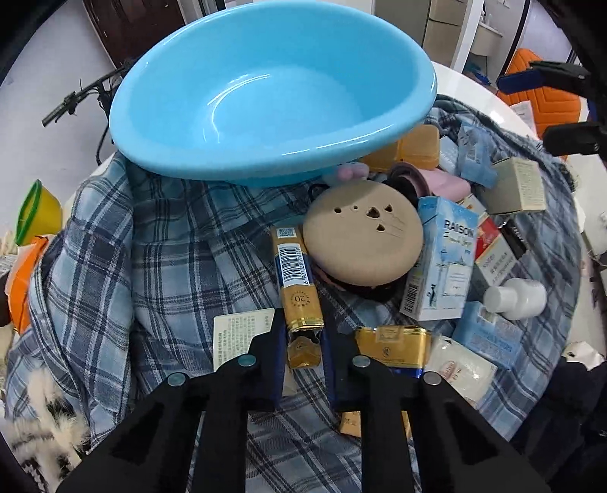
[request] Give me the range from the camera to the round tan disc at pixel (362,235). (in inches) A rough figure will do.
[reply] Maybe 6in.
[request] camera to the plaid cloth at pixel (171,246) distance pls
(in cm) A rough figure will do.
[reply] About 19cm from the camera.
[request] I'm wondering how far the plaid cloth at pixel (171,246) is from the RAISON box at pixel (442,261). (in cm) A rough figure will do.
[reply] I'd say 22cm.
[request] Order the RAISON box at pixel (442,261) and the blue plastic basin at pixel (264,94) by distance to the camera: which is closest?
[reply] the RAISON box
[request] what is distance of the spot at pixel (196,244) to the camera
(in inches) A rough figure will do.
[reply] 8in.
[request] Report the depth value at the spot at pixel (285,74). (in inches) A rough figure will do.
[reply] It's 10in away.
